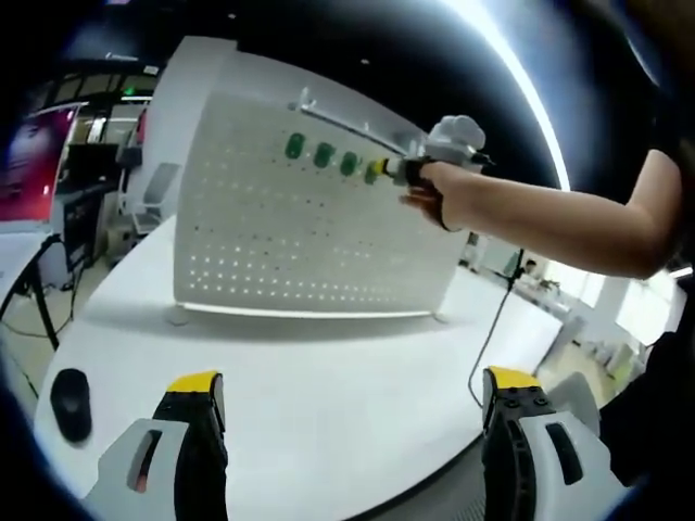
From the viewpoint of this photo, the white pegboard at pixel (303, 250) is 41.4cm away.
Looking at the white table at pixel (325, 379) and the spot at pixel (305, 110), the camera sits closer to the white table at pixel (325, 379).
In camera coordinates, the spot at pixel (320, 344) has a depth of 40.0cm.
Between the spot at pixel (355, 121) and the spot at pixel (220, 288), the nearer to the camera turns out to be the spot at pixel (220, 288).
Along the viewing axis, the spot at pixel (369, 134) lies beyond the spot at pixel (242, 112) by 204.8cm.
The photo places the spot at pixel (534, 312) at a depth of 123.9cm.
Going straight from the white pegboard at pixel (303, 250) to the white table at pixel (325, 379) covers 22.7cm.
